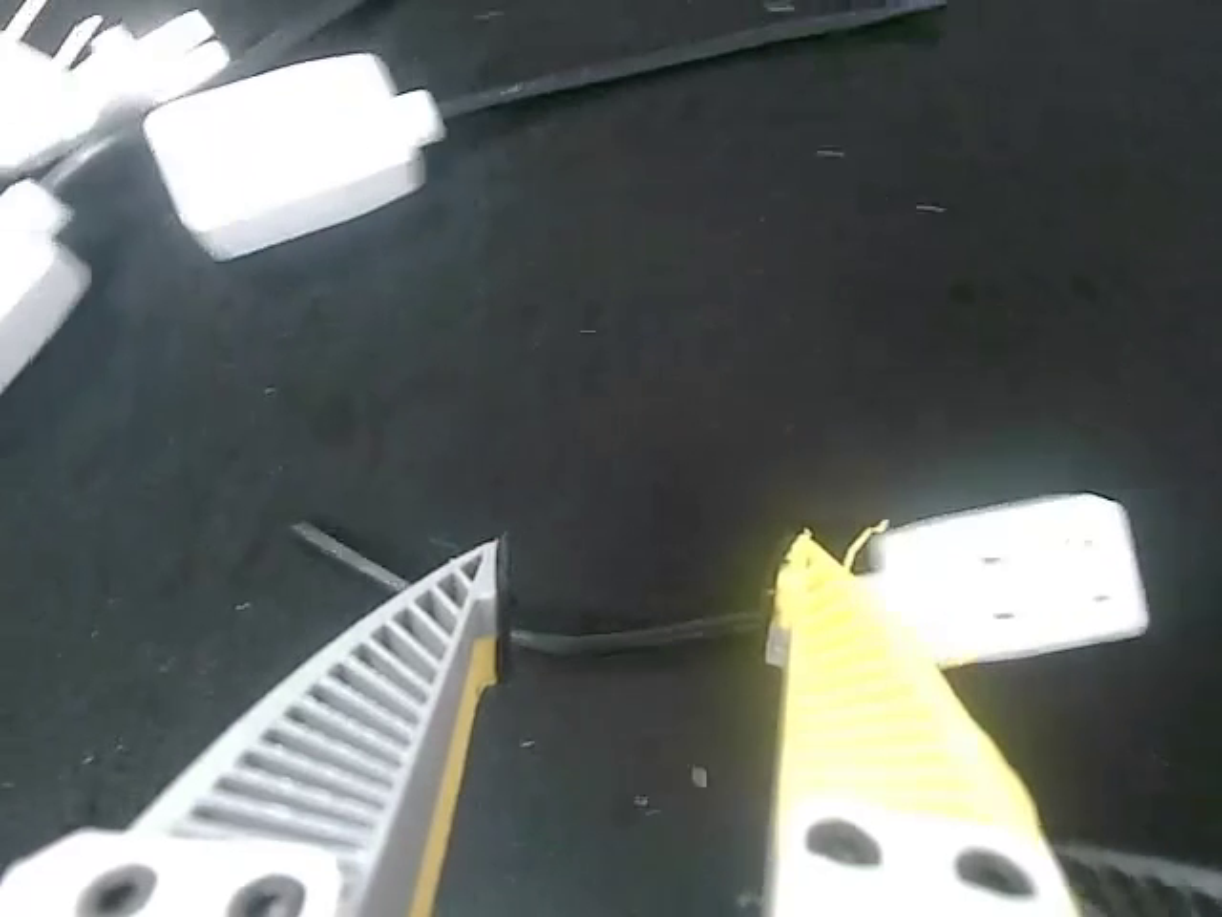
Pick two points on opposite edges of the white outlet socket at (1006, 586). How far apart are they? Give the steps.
Physical span: about 3.1 cm
Edge pixels: (992, 509), (1019, 655)
Span in the image = sqrt((1019 - 992)^2 + (655 - 509)^2) = 148 px
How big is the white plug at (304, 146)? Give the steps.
Physical span: about 6.2 cm
Edge pixels: (170, 191), (431, 104)
Span in the image = sqrt((431 - 170)^2 + (191 - 104)^2) = 275 px
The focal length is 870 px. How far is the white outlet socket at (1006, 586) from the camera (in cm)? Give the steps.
Distance = focal length * physical span / span in the image = 870 * 3.1 / 148 = 18.2 cm
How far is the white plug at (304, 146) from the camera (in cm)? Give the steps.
Distance = focal length * physical span / span in the image = 870 * 6.2 / 275 = 19.6 cm
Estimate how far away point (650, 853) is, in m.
0.188
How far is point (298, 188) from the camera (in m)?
0.195
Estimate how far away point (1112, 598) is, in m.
0.185
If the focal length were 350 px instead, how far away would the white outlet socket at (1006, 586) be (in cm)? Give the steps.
Distance = focal length * physical span / span in the image = 350 * 3.1 / 148 = 7.3 cm
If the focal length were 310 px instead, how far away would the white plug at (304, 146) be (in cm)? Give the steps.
Distance = focal length * physical span / span in the image = 310 * 6.2 / 275 = 7.0 cm
